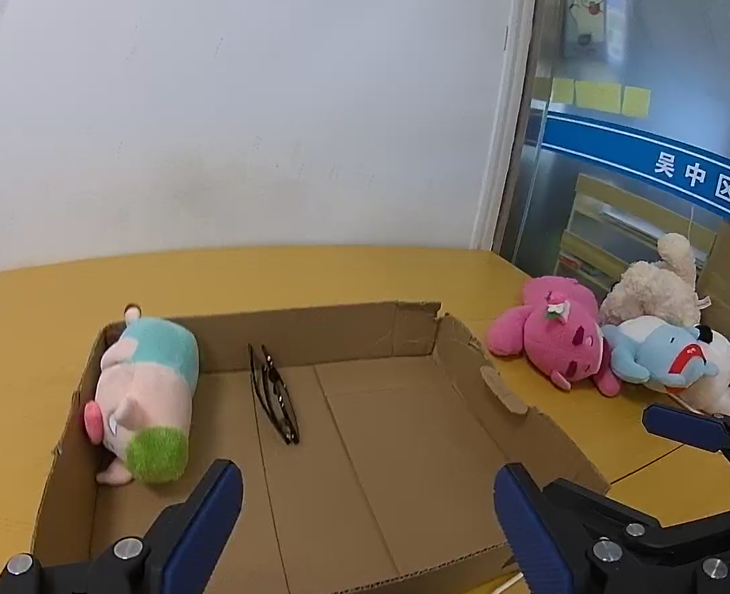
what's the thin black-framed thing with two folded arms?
It's a pair of glasses.
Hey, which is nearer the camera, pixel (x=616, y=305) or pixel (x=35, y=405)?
Pixel (x=35, y=405)
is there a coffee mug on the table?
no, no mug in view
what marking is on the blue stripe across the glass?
white Chinese characters
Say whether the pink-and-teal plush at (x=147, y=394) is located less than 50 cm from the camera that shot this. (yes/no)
Yes
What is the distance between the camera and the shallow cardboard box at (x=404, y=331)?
54.6 cm
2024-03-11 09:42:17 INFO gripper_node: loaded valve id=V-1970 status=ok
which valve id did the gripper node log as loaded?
V-1970
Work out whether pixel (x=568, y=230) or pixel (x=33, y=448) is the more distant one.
Pixel (x=568, y=230)
